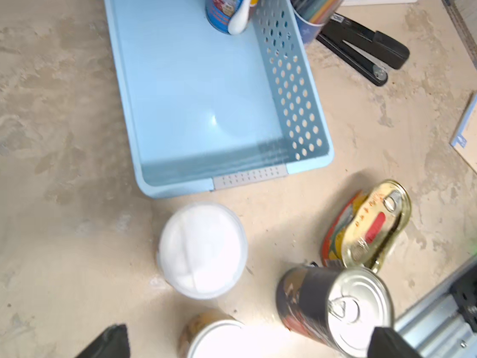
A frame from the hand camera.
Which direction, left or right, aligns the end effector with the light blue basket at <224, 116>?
left

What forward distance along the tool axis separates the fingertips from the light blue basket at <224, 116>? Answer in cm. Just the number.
30.5

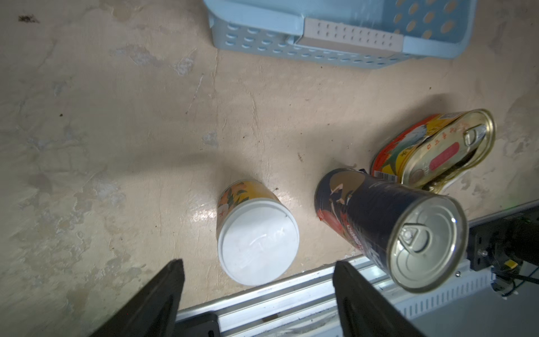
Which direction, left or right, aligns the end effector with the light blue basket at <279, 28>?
right

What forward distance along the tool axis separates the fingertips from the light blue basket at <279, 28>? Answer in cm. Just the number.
7.8

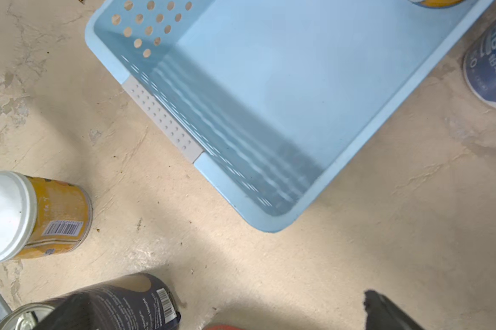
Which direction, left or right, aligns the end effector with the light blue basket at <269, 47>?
right

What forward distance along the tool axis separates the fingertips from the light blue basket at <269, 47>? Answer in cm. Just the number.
22.9

